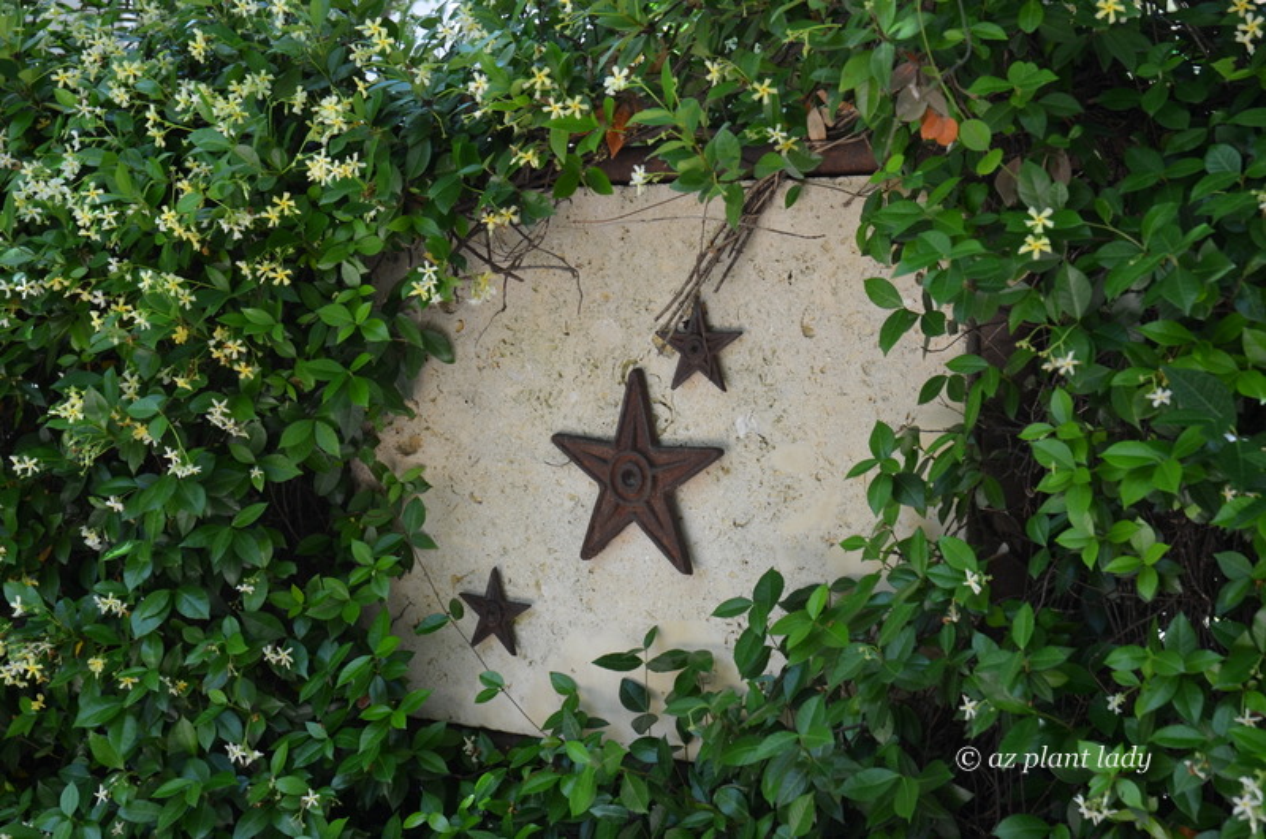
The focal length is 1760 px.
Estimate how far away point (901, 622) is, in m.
1.430
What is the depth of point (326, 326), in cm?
168.0
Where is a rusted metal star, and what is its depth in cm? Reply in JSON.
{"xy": [636, 477], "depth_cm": 167.2}
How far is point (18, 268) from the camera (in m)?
1.730
